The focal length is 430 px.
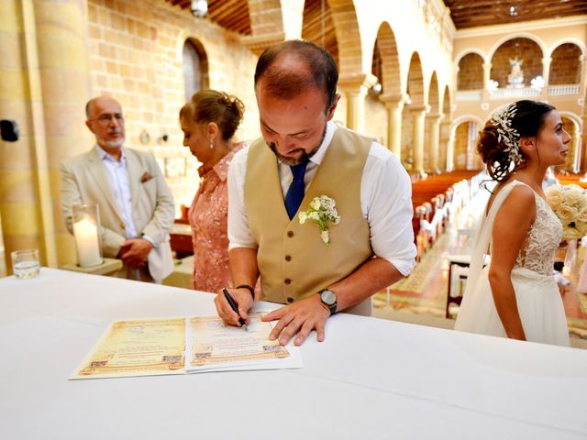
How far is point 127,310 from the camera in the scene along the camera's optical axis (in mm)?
1373

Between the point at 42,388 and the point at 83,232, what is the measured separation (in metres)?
1.43

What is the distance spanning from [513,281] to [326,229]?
98 cm

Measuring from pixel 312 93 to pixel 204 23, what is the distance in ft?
28.7

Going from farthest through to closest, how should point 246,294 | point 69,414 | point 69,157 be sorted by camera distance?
point 69,157 > point 246,294 > point 69,414

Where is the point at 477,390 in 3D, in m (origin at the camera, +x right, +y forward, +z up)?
(0.38, 0.88, -0.35)

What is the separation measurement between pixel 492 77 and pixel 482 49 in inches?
101

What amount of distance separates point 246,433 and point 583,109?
22.4 metres

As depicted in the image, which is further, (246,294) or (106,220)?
(106,220)

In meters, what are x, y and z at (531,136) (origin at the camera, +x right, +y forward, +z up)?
(1.02, 1.83, 0.36)

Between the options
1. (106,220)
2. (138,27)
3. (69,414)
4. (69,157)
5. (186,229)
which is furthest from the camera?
(138,27)

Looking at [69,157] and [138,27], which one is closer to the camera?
[69,157]

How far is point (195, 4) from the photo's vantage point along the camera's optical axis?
6.23 meters

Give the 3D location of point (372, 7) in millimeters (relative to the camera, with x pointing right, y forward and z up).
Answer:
(1669, 8977, 4466)

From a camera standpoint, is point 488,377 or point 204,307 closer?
point 488,377

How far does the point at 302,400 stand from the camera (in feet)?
2.81

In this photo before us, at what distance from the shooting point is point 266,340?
113cm

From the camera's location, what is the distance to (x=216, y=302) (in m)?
1.28

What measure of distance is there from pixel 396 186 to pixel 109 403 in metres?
1.00

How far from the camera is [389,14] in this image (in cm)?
1022

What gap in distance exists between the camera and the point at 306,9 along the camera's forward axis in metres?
11.3

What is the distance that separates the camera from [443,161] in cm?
2253

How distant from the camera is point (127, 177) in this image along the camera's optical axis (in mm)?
2824
